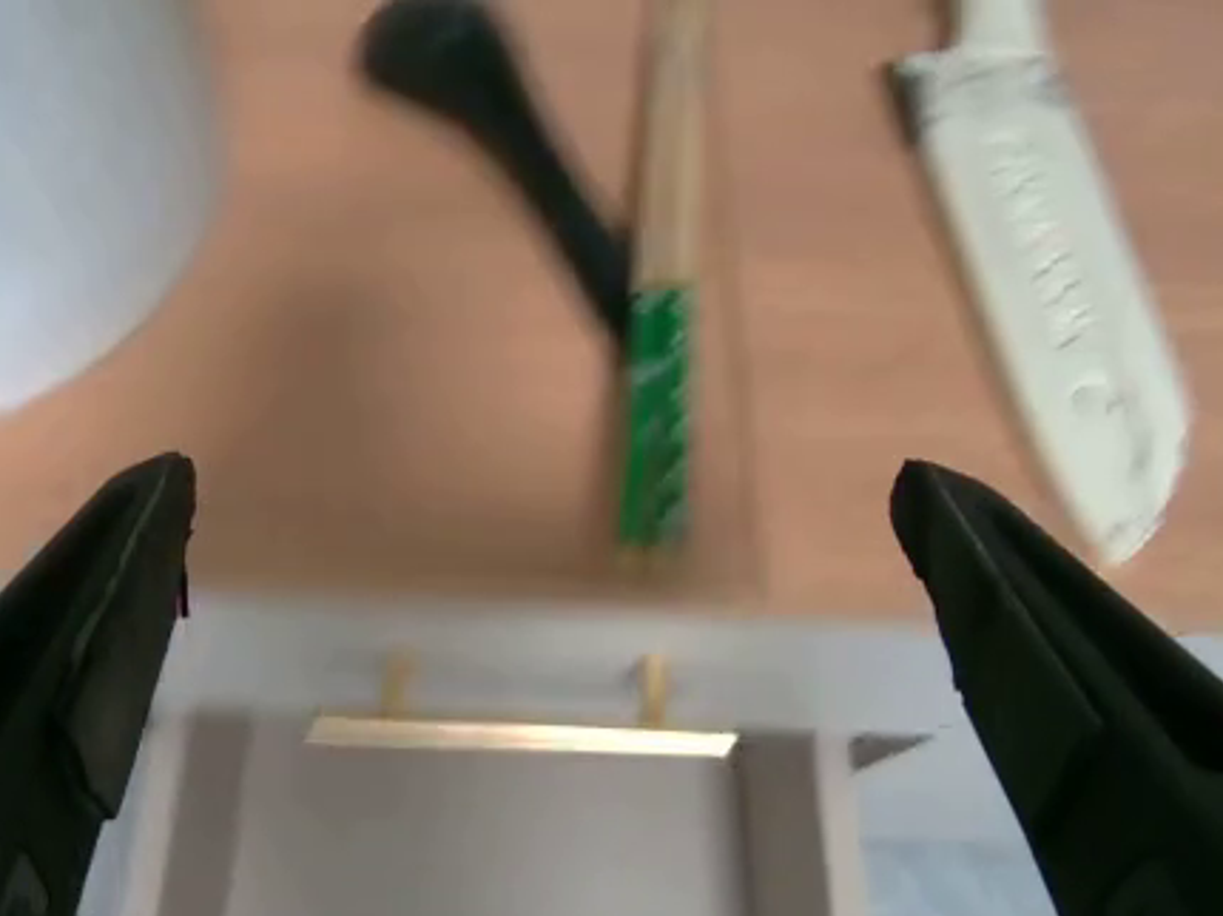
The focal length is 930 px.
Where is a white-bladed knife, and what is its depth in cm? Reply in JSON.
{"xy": [1082, 345], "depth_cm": 23.4}
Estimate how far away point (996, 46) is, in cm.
27.2
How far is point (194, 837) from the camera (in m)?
0.501
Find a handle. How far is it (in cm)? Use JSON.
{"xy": [436, 52], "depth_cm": 25.5}
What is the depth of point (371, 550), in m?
0.230
